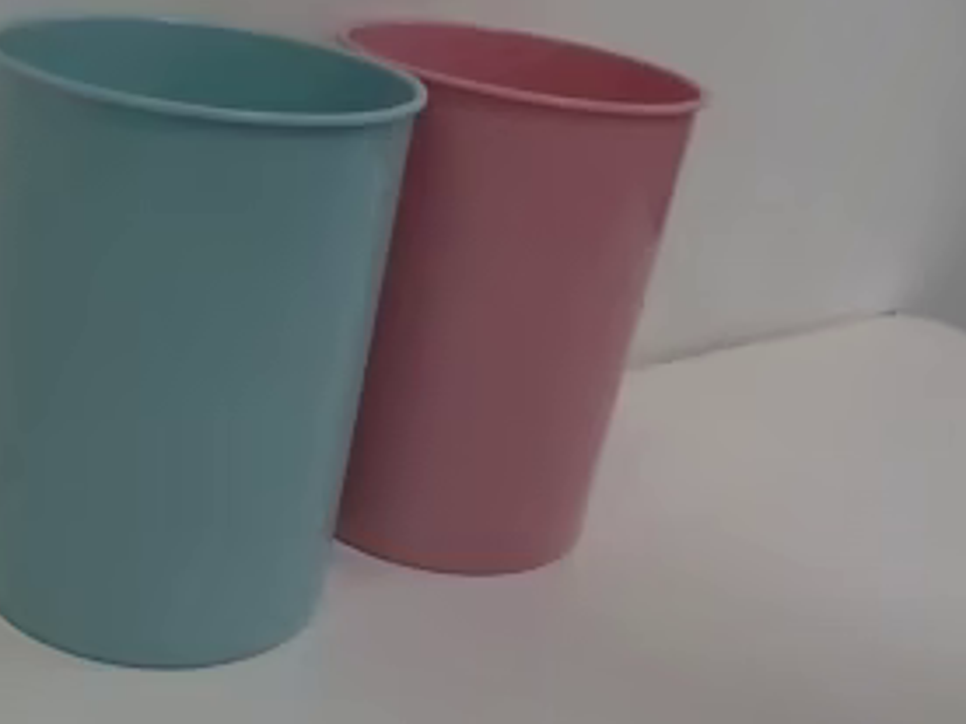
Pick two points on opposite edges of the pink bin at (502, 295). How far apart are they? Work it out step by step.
True size ≈ 26.7 cm
Edge pixels: (517, 572), (525, 37)
Size in the image = √((525 - 517)² + (572 - 37)²) = 535 px
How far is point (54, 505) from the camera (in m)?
0.53
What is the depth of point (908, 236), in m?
1.06
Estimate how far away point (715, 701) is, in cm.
57.9
